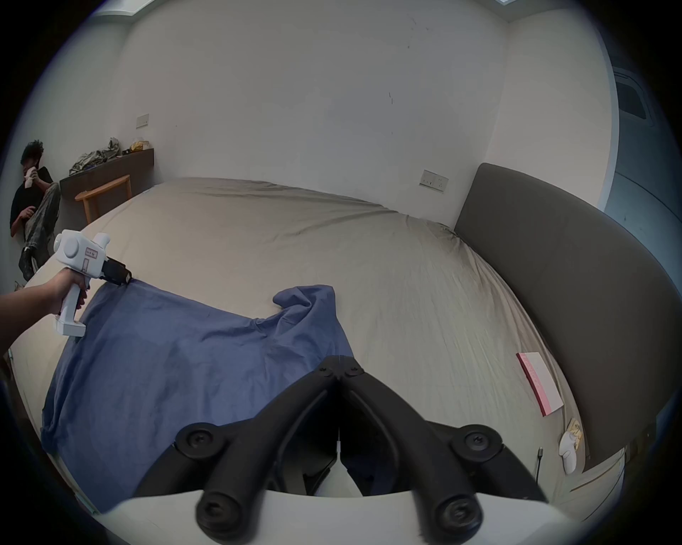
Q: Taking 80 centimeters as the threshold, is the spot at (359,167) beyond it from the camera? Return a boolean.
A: True
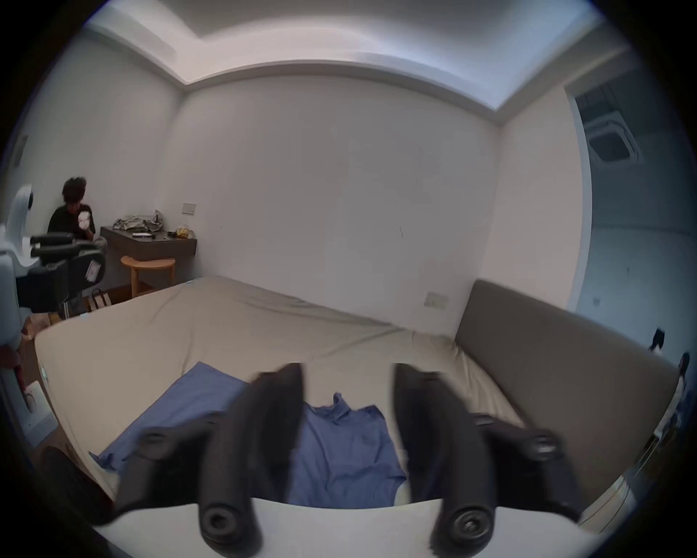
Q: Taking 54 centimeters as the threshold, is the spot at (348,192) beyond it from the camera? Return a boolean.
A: True
